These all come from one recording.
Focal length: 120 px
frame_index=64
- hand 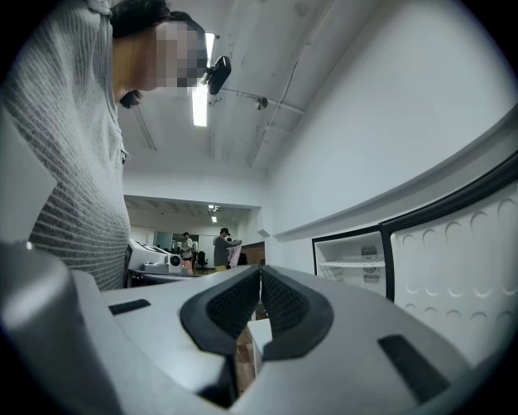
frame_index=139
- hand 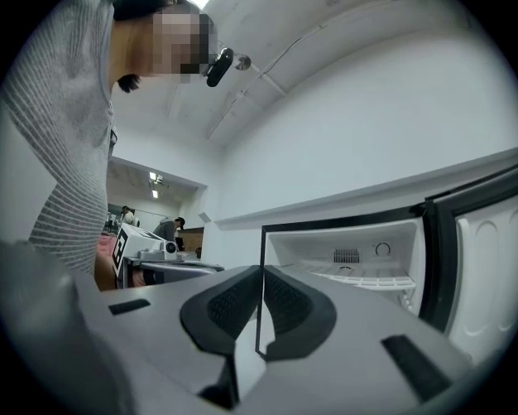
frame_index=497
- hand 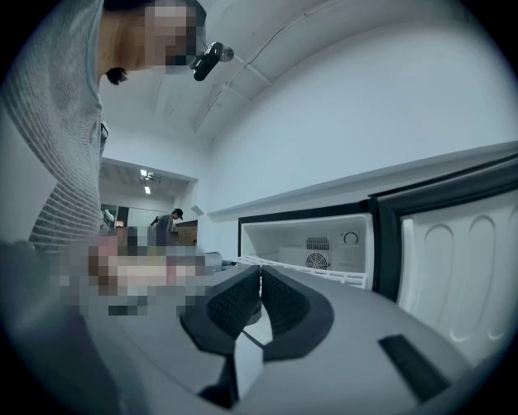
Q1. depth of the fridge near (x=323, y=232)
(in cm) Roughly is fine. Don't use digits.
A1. Forty-three centimetres.

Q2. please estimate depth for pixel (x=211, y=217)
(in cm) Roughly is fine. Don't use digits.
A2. Two hundred twenty-eight centimetres.

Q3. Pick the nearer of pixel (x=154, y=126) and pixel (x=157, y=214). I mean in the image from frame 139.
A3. Pixel (x=154, y=126).

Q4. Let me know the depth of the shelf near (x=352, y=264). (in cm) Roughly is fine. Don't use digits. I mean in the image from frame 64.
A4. Forty-three centimetres.

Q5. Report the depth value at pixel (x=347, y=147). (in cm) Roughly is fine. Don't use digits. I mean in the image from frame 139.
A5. Seventy-four centimetres.

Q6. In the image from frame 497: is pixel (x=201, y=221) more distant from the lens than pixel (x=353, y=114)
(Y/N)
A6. Y.

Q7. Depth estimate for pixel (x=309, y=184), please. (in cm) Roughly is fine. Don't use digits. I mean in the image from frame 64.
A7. One hundred fifty-nine centimetres.

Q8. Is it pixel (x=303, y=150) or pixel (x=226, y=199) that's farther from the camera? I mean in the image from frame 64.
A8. Pixel (x=226, y=199).

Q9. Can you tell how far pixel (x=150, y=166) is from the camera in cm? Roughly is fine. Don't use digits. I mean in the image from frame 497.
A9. One hundred seventy centimetres.

